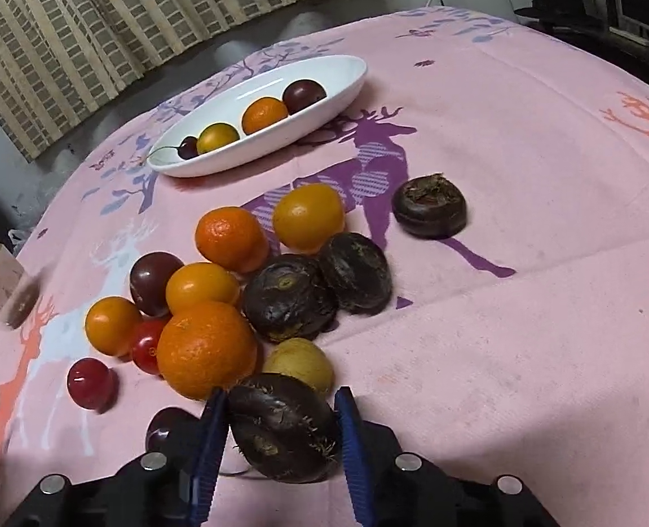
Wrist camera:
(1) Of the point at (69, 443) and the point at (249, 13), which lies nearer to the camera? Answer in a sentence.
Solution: Looking at the point at (69, 443) and the point at (249, 13), what sits nearer the lens is the point at (69, 443).
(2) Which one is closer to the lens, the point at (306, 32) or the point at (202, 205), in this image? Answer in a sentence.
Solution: Looking at the point at (306, 32) and the point at (202, 205), the camera sits closer to the point at (202, 205).
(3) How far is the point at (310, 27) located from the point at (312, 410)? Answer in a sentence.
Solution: The distance separating the point at (310, 27) and the point at (312, 410) is roughly 120.6 cm.
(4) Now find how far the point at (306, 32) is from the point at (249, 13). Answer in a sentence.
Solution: The estimated distance from the point at (306, 32) to the point at (249, 13) is 21.1 cm.
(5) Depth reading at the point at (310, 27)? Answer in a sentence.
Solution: The camera is separated from the point at (310, 27) by 96.8 cm.
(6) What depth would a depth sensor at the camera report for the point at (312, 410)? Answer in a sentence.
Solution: The point at (312, 410) lies at roughly 10.1 cm from the camera.
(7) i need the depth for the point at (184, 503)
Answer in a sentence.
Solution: The point at (184, 503) has a depth from the camera of 5.8 cm.
